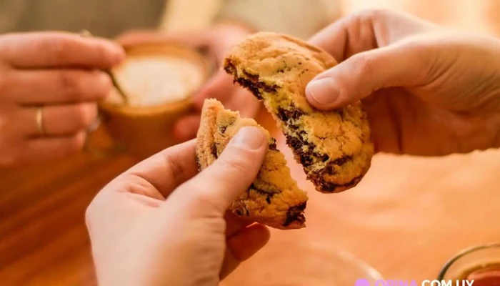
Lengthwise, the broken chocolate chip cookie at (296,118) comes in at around 8.8 cm.
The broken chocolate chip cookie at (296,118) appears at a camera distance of 39.4 cm.
